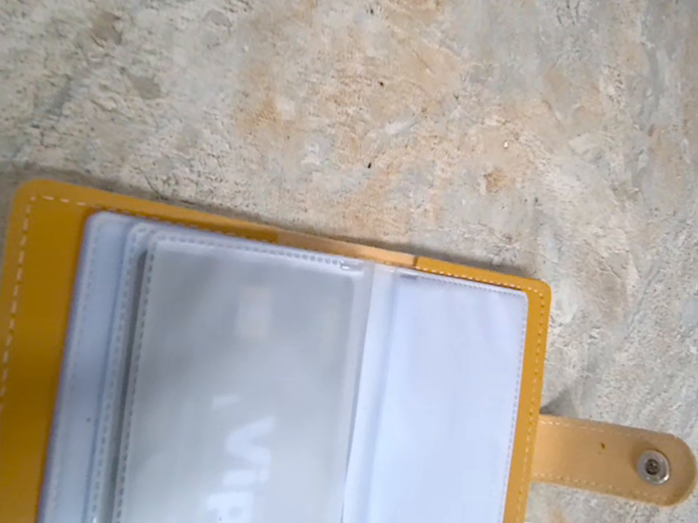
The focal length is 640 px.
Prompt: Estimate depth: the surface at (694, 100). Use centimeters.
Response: Roughly 26.3 cm from the viewpoint.

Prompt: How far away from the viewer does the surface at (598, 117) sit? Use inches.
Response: Approximately 8.8 in.

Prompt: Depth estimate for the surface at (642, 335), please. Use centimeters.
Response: The depth is 25.0 cm.

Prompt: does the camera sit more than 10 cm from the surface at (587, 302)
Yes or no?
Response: yes

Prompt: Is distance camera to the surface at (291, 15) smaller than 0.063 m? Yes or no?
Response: no

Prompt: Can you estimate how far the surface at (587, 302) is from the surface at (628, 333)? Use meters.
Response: My estimate is 0.029 m.

